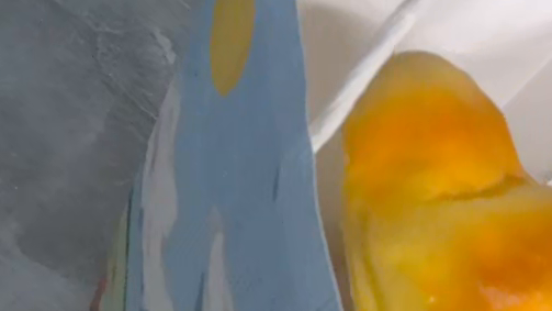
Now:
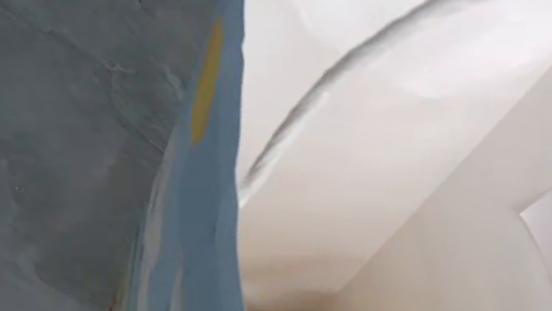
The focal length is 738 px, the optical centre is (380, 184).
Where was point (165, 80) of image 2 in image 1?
[155, 42]
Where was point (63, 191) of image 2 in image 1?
[47, 160]
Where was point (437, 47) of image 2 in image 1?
out of view
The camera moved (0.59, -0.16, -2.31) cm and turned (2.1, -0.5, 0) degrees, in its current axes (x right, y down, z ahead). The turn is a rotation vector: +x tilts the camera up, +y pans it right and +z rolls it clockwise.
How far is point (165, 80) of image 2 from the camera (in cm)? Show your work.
In image 1: (155, 42)
Lens distortion: small, but non-square pixels can throw off triangulation
Estimated depth ≈ 46.9 cm
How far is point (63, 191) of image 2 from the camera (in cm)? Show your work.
In image 1: (47, 160)
Lens distortion: small
Without the rotation = (47, 160) rotated by (-2.1, 0.5, 0) degrees = (55, 187)
Parallax in x = 55 − 63 = -8 px, too small to triangulate
Estimated depth ≈ 40.6 cm
